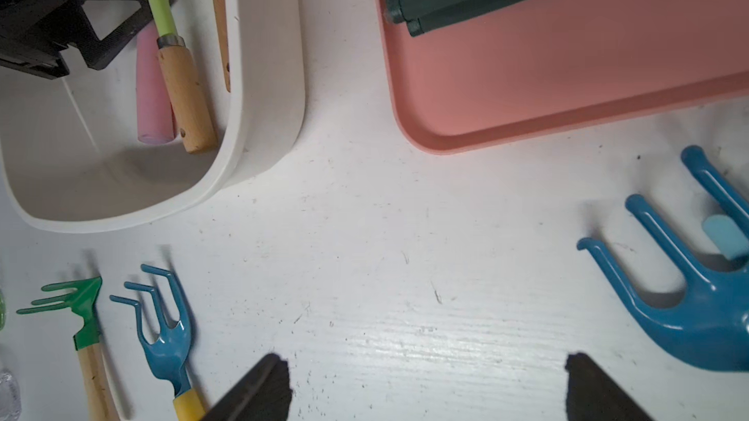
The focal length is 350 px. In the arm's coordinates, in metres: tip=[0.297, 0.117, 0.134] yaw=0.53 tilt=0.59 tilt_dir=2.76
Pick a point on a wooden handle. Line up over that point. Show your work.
Wooden handle: pixel (103, 417)
Going straight down, the gripper lands at: (501, 260)
Offset right in the picture ≈ -0.387 m
Offset up in the picture ≈ -0.182 m
Picture right, in the arm's axes = (cos(yaw), sin(yaw)) = (cos(0.53), sin(0.53)) = (0.863, 0.506)
Picture up, in the arm's axes = (-sin(yaw), cos(yaw)) = (-0.506, 0.863)
Move = offset right × picture right + offset up × picture up = -0.387 × (0.863, 0.506) + (-0.182) × (-0.506, 0.863) = (-0.242, -0.353) m
New position = tip + move = (0.297, 0.117) + (-0.242, -0.353) = (0.055, -0.236) m
Length of the move = √((-0.242)² + (-0.353)²) = 0.428 m
Lined up before moving (within 0.02 m)? 0.428 ≥ 0.02, so no
